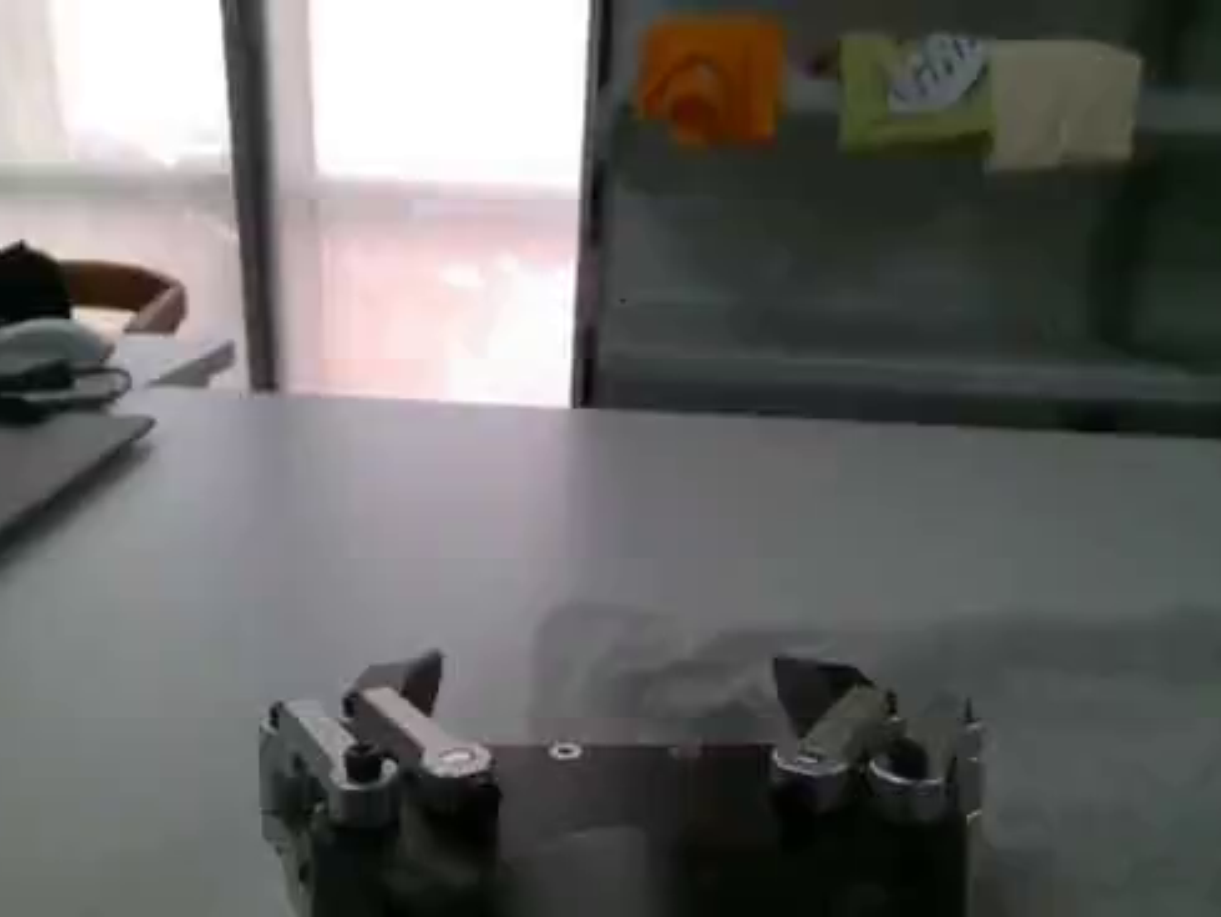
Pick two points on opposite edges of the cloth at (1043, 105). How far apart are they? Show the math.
Physical size ≈ 18.9 cm
Edges: (992, 105), (1137, 105)
Size in the image = 1137 − 992 = 145 px
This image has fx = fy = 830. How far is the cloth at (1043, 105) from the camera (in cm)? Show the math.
Distance = focal length × physical size ÷ size in the image = 830 × 18.9 ÷ 145 = 108.2 cm
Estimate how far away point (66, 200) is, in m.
1.73
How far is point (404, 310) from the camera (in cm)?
173.9
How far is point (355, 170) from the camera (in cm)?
166.2
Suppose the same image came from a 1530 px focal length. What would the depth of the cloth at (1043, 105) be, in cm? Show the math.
Distance = focal length × physical size ÷ size in the image = 1530 × 18.9 ÷ 145 = 199.4 cm
